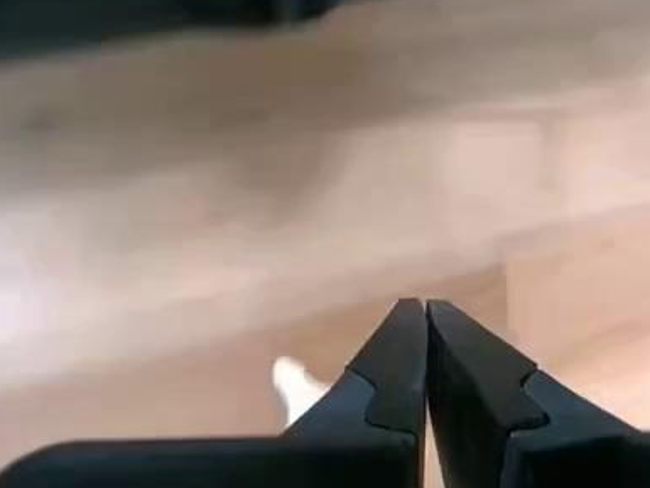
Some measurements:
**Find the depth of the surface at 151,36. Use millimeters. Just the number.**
101

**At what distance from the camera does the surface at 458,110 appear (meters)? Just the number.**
0.11

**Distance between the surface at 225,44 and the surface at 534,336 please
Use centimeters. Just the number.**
9

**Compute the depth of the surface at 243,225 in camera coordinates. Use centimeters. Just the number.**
11

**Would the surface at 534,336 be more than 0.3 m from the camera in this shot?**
no

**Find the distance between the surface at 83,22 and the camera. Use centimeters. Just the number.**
9

